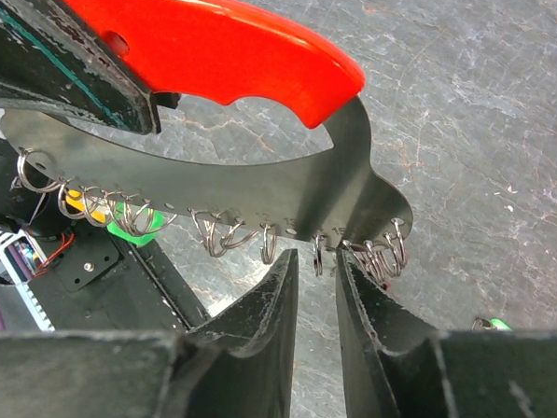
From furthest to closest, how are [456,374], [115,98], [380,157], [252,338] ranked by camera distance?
1. [380,157]
2. [115,98]
3. [252,338]
4. [456,374]

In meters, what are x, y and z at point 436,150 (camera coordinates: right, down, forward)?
(0.202, -0.075, 0.496)

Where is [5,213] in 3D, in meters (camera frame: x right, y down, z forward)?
(-0.253, 0.004, 0.403)

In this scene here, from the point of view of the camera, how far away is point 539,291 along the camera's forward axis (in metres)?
0.421

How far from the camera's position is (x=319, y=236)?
6.36 inches

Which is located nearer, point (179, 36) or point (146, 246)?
point (179, 36)

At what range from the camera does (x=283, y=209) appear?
155 millimetres

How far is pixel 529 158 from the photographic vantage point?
476 millimetres

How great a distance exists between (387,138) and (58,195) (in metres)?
0.396

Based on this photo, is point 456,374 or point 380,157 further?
point 380,157

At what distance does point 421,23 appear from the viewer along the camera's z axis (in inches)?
22.37

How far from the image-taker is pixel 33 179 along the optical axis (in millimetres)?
419

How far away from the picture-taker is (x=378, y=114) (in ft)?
1.722

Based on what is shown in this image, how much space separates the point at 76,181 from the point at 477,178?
17.66 inches

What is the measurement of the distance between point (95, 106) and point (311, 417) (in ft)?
1.303

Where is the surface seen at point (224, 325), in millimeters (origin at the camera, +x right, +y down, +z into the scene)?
(-11, 24, 83)

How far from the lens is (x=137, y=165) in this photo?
159 millimetres

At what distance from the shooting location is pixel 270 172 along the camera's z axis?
0.143 m

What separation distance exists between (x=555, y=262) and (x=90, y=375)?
520 mm

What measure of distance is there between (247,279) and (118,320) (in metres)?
0.150

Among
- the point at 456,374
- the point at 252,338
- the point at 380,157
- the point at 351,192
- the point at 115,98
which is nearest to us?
the point at 456,374

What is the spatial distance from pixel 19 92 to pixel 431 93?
20.12 inches

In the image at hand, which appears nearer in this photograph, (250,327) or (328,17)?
(250,327)
